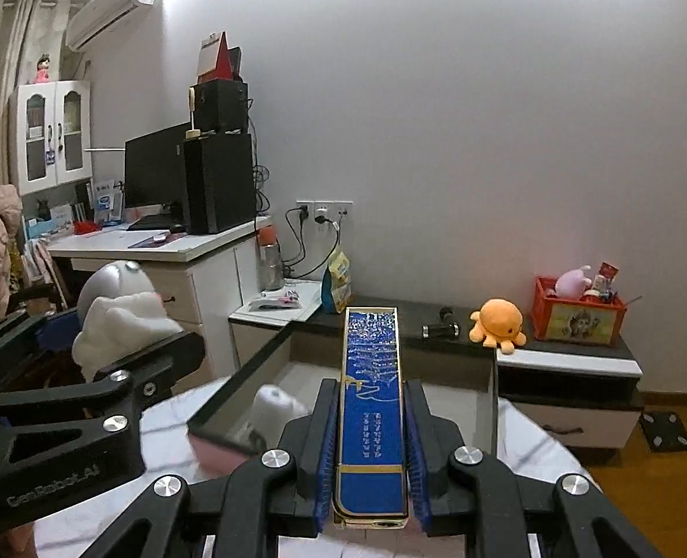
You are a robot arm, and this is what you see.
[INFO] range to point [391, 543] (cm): 23
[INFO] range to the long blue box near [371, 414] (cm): 9
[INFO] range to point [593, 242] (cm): 109
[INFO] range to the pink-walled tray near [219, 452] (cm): 28
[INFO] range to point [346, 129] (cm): 128
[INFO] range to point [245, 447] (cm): 27
